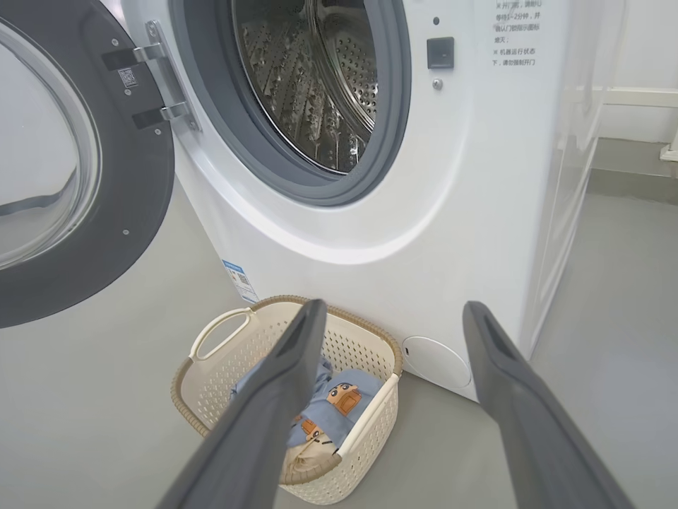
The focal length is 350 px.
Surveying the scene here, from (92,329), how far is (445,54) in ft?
3.191

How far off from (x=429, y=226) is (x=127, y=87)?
17.10 inches

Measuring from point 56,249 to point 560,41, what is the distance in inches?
23.93

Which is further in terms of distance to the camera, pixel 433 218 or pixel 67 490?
pixel 67 490

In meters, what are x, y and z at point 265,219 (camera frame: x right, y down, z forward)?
(-0.116, -0.055, 0.583)

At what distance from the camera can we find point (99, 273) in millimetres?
553

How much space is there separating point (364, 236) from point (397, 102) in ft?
0.582

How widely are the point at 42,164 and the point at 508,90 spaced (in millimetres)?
536

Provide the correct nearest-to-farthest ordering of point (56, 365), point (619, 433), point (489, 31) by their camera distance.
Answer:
point (489, 31), point (619, 433), point (56, 365)

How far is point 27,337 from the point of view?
3.038 ft

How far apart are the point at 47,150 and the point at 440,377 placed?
0.597 meters

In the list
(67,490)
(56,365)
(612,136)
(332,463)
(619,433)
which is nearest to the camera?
(332,463)

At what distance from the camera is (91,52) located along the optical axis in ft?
1.520

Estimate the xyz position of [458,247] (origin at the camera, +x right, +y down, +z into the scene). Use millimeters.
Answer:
(123, -7, 351)

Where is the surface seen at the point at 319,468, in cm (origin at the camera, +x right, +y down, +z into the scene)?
(-2.1, 22.3, 35.0)

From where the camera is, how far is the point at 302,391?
84 millimetres

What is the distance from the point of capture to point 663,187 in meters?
0.805

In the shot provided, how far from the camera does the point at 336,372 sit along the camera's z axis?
0.618m

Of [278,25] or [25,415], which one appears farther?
[25,415]

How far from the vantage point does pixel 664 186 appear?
31.58 inches

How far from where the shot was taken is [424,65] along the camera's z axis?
0.986ft

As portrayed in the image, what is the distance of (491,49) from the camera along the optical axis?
243mm

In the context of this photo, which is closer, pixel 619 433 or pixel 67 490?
pixel 619 433
